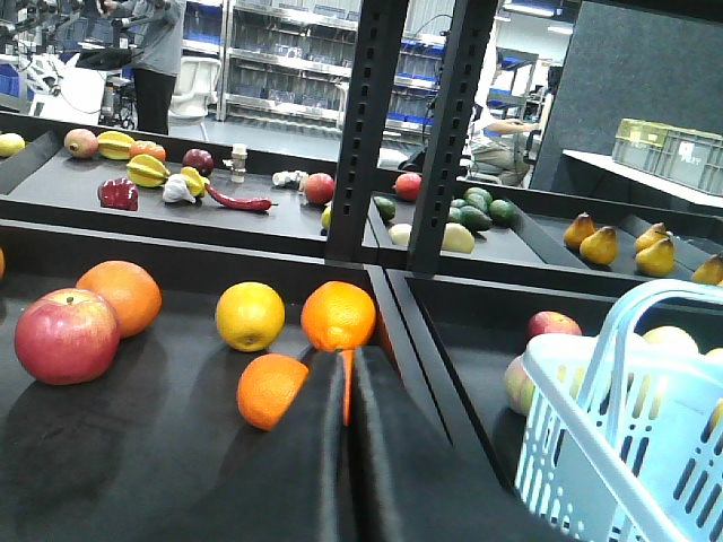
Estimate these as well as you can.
Of the spot at (288, 262) and the smaller orange at pixel (271, 390), the one sitting further away is the spot at (288, 262).
In this image, the depth of the pink-red apple at pixel (66, 335) is roughly 0.531 m.
distance from the pink-red apple at pixel (66, 335) to the smaller orange at pixel (271, 390) is roughly 0.201 m
In camera coordinates, the spot at (673, 189) has a depth of 2.305 m.
